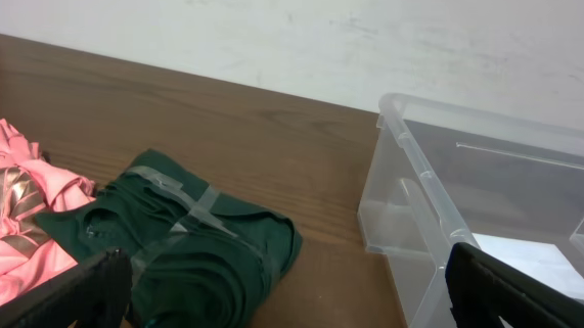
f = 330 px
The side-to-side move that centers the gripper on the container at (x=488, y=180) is 229 millimeters to the right.
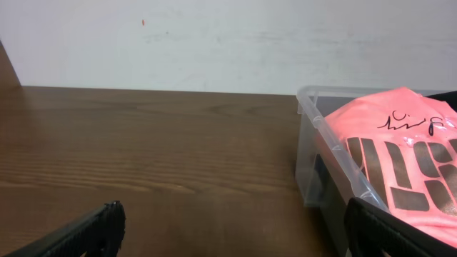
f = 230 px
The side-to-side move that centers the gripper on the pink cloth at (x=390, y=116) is 142 millimeters to the right.
